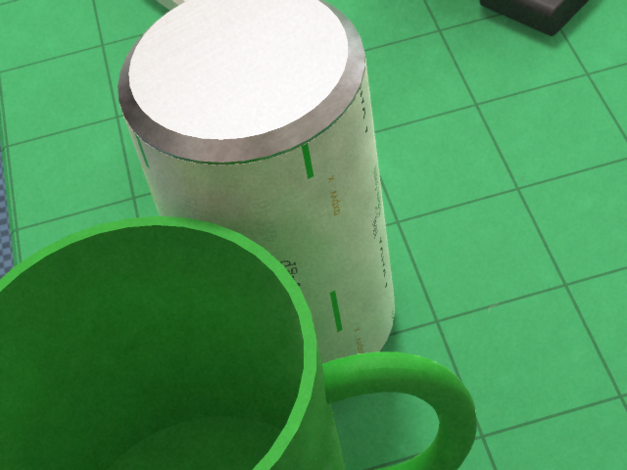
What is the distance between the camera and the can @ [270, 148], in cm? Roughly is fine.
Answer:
29 cm
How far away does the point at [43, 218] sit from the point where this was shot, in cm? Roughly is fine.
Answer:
44 cm
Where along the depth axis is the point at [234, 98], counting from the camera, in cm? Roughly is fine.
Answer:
29 cm
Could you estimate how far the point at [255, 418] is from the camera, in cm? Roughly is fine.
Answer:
37 cm
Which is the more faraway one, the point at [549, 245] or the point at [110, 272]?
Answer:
the point at [549, 245]
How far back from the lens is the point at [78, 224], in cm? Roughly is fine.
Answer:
44 cm
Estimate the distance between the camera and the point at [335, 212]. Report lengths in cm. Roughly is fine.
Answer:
31 cm
